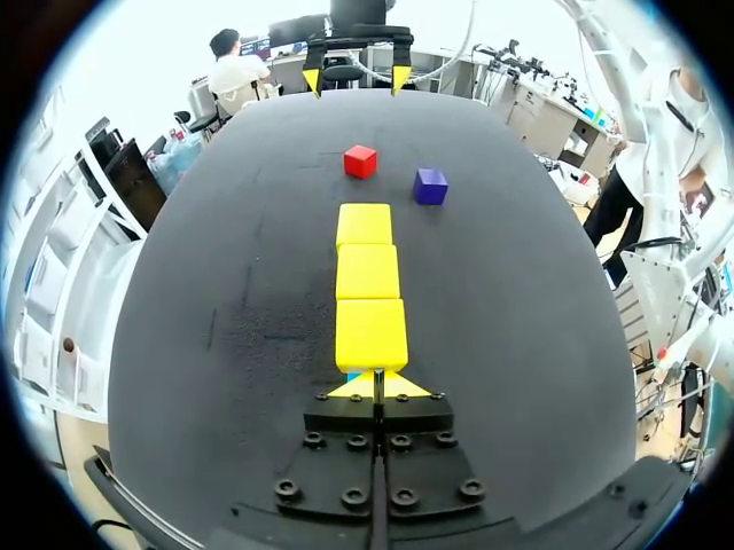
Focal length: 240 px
Question: Between the spot at x=293, y=100 and the spot at x=559, y=133, how much farther out is the latter in centimetres?
Answer: 77.6 centimetres

Question: what is distance of the spot at x=264, y=366 to the camera
I need it in centimetres.
Answer: 17.5 centimetres

Question: Report the depth value at the spot at x=479, y=292. I need it in centimetres.
Answer: 21.8 centimetres

Question: For this image, determine the depth of the spot at x=204, y=144. I need it in centimetres.
Answer: 138.9 centimetres

Question: What's the 3D distance the spot at x=559, y=133 to the spot at x=293, y=100 in centimetres?
Answer: 195.0 centimetres

Question: How much extra depth does the spot at x=556, y=213 have over the spot at x=220, y=402 in centimetres?
Answer: 13.6 centimetres

